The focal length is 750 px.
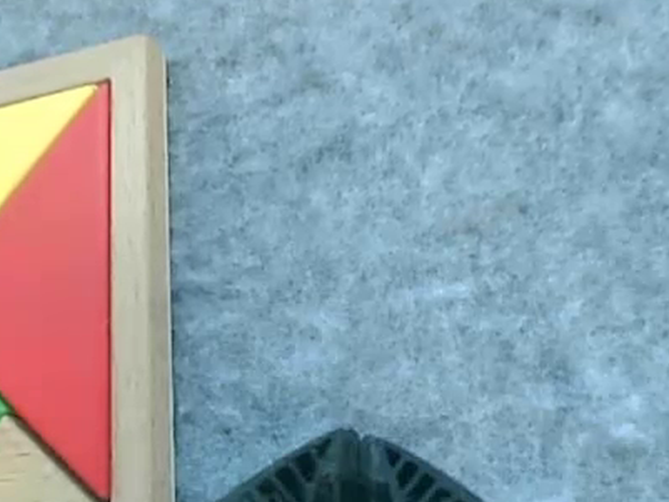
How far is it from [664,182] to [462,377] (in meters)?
0.055

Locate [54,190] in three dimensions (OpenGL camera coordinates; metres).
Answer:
(-0.063, 0.013, -0.181)

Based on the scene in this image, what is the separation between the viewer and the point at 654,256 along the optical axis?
140 mm

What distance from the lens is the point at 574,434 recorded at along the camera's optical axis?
0.135 m

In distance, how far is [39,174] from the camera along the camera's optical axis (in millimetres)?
184

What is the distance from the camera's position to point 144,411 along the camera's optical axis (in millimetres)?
157

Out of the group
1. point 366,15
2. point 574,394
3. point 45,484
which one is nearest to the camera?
point 574,394

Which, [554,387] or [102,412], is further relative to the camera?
[102,412]

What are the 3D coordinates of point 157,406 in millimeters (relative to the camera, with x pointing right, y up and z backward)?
(-37, -32, -159)

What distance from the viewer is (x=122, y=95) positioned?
0.604 feet

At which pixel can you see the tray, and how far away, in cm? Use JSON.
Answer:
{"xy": [142, 279], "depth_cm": 16.7}

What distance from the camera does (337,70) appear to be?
0.581ft

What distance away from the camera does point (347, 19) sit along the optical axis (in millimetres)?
181

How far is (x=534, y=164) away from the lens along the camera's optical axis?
0.154 metres

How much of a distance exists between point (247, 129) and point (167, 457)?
0.250ft

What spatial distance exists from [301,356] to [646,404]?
0.070m

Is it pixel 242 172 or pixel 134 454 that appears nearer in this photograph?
pixel 134 454
